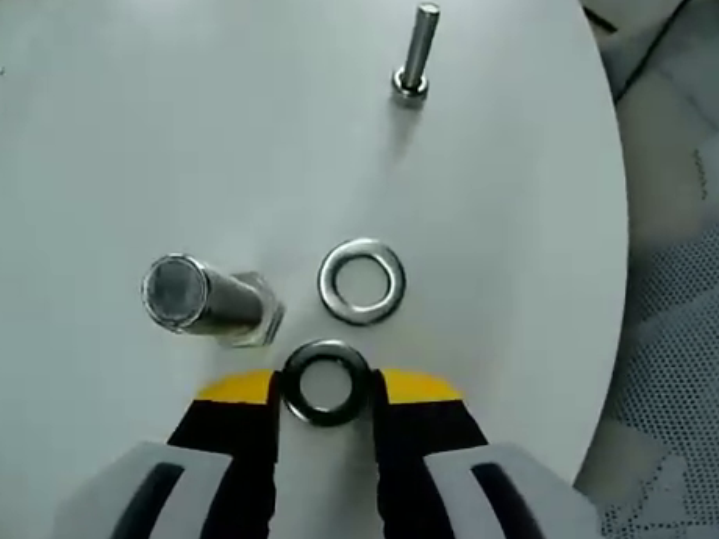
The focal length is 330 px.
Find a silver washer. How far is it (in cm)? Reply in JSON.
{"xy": [374, 250], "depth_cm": 14.2}
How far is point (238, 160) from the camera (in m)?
0.16
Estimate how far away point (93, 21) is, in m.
0.22
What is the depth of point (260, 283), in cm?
13.5
